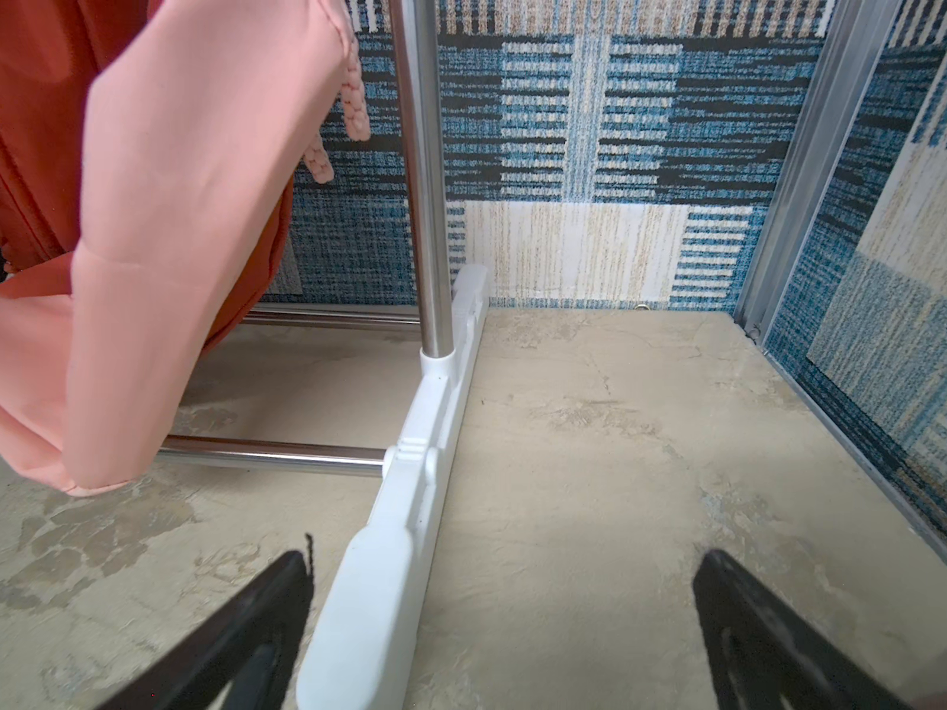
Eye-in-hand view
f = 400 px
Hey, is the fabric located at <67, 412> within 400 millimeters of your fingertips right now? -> Yes.
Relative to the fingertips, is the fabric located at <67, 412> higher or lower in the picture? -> Higher.
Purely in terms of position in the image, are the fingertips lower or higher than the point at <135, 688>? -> Higher.
